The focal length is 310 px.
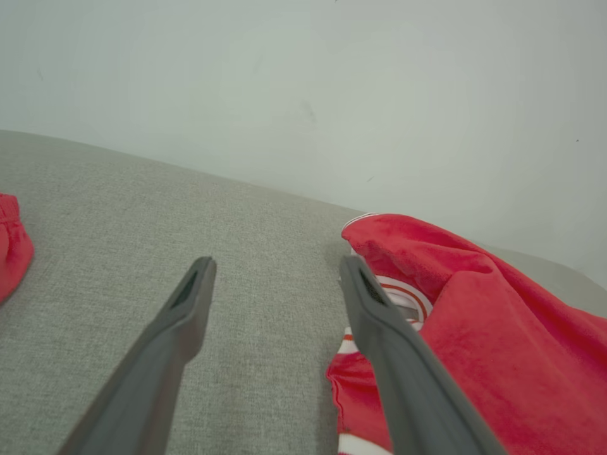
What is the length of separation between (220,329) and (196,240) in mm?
85

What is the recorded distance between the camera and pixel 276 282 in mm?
232

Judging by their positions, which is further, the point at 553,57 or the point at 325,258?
the point at 553,57

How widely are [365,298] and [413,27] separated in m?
0.524

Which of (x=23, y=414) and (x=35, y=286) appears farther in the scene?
(x=35, y=286)

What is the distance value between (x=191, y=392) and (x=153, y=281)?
2.96 inches

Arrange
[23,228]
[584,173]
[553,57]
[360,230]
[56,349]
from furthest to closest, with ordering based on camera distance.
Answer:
[584,173]
[553,57]
[360,230]
[23,228]
[56,349]

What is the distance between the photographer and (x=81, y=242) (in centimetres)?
19.7

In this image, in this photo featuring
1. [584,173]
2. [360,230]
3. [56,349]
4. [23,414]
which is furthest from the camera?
[584,173]

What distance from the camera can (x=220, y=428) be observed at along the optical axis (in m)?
0.143

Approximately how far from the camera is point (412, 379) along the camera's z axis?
65 mm

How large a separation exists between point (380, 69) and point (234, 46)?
9.04 inches

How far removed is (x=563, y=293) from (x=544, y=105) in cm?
34.9

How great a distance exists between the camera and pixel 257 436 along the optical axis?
5.75 inches

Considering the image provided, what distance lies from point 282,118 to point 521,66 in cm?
40.5

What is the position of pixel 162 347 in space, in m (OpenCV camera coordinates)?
(-0.032, 0.027, 0.068)

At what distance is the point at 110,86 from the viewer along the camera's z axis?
0.437 meters

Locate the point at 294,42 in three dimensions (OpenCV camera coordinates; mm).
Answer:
(-12, -274, 454)

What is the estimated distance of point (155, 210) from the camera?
0.256m

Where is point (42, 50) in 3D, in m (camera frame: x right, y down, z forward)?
(-0.373, -0.255, 0.393)

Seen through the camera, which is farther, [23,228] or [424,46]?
[424,46]

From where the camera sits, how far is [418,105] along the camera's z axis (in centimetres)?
54.4

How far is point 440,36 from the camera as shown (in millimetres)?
488
